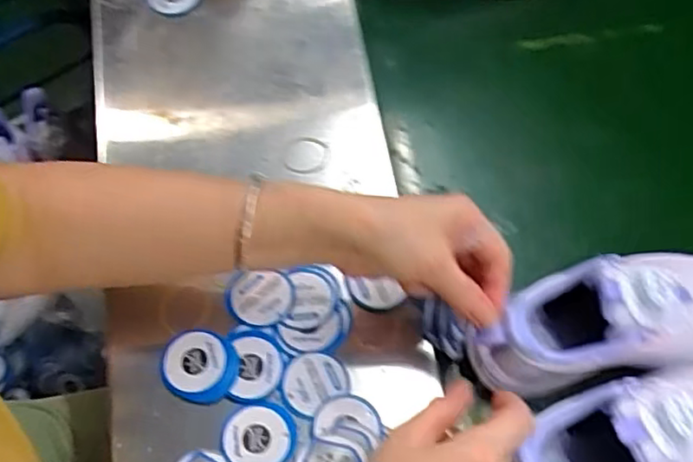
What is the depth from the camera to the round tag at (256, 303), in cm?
47.8
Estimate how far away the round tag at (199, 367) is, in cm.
45.6
